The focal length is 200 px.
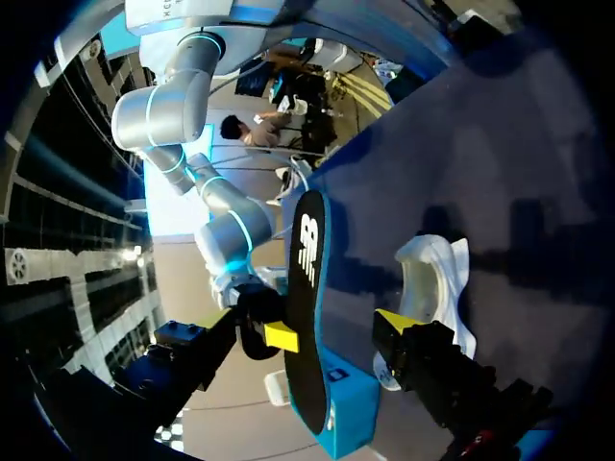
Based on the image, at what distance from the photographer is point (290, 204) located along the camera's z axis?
93.8 cm

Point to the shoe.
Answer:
(432, 279)

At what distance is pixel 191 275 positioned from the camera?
6.622 feet

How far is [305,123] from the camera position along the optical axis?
1.89 meters

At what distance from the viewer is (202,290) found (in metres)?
2.08

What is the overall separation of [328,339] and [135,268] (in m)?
8.44

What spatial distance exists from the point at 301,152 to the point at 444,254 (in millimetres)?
1972

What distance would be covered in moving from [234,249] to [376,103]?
160.2cm

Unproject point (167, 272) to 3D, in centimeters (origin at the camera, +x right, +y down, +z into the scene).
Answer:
(-156.0, 41.8, 188.8)

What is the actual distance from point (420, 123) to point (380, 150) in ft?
0.41

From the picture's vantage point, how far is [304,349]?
163mm

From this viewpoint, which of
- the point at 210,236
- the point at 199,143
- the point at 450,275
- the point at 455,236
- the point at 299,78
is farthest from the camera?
the point at 299,78

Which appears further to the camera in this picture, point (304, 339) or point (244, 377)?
point (244, 377)

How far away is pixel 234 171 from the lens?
79.78 inches

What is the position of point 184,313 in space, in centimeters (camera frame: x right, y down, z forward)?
(-143.7, 93.1, 198.2)

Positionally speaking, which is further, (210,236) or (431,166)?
(210,236)

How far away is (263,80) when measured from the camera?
185.7cm

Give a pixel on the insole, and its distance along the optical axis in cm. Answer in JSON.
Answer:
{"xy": [306, 318], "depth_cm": 16.0}

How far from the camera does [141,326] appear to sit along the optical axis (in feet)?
18.77
